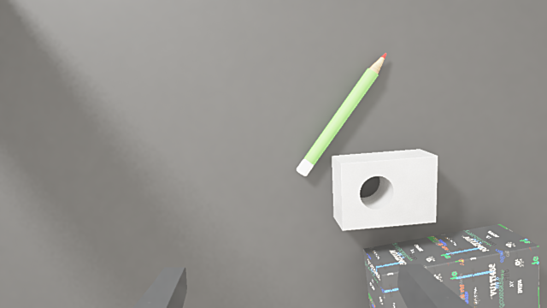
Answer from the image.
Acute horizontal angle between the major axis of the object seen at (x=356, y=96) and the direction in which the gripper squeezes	55°
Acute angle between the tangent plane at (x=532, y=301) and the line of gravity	90°
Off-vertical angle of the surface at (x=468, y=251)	0°
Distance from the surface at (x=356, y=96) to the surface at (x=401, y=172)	0.068 m
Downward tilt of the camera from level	78°
